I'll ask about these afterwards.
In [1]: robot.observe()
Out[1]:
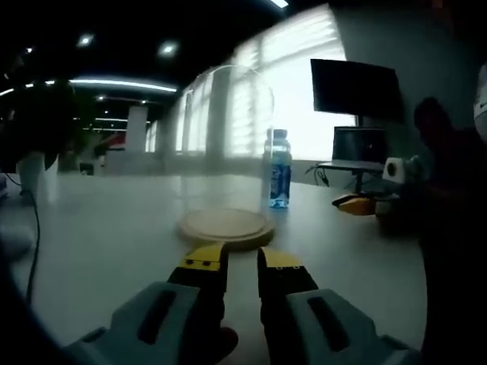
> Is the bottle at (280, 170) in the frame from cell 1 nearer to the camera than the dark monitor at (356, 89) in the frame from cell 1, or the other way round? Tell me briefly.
The bottle, it seems.
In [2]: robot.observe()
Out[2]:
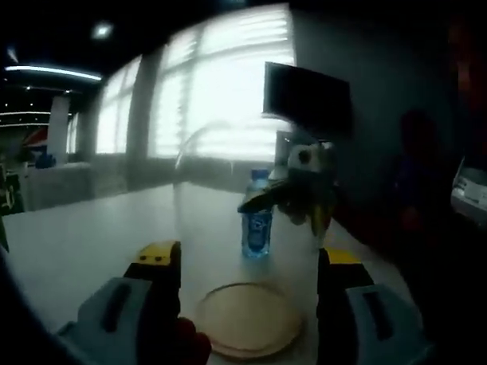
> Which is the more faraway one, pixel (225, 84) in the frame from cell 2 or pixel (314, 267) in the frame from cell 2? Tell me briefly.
Pixel (225, 84) in the frame from cell 2 sits farther back.
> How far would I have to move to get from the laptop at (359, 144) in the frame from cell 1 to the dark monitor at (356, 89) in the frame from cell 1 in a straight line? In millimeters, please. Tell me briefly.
Looks like 356 mm.
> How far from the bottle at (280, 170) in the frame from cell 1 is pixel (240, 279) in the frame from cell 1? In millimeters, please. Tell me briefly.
That's roughly 320 mm.
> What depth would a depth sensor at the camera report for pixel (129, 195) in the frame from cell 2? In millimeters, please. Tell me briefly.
It's about 850 mm away.
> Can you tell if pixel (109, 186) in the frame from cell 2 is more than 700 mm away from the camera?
yes
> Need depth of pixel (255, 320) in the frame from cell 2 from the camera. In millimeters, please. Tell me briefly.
189 mm, roughly.
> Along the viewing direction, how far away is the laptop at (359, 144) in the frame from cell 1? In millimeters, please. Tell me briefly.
The camera is 878 mm from the laptop at (359, 144) in the frame from cell 1.
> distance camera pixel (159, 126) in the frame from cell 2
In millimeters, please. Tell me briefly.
It's 1763 mm away.
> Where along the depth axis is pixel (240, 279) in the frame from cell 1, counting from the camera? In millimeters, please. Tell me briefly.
Close to 168 mm.
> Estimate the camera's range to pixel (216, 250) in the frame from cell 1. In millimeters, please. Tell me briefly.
108 mm or so.
